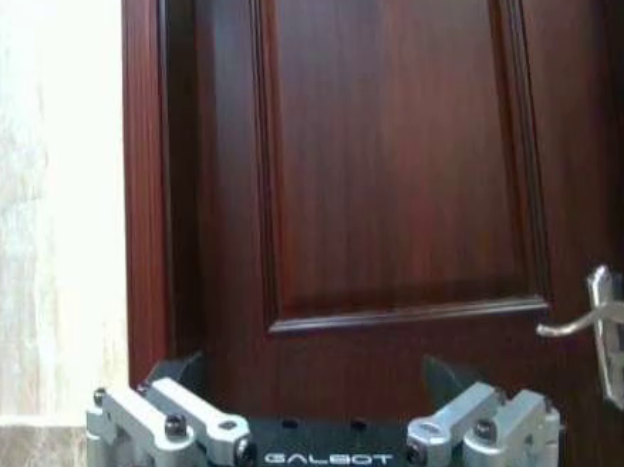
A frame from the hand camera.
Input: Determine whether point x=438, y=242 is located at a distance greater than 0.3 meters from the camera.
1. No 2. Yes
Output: 2
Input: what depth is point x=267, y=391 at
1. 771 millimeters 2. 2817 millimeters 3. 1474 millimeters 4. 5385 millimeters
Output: 1
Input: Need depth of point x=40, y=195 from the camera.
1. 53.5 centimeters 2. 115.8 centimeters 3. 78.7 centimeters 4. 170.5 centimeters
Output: 3
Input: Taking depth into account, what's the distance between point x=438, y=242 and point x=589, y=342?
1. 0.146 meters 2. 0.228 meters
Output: 2
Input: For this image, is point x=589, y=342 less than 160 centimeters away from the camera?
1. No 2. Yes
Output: 2
